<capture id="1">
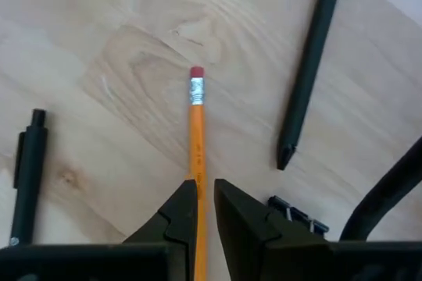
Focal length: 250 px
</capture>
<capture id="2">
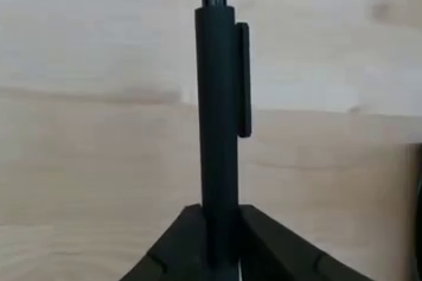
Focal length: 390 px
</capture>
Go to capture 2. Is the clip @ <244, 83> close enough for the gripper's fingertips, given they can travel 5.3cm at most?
Yes

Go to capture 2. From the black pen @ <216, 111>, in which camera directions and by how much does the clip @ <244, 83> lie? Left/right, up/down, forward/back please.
Right: 0.7cm; up: 0.7cm; forward: 0.0cm

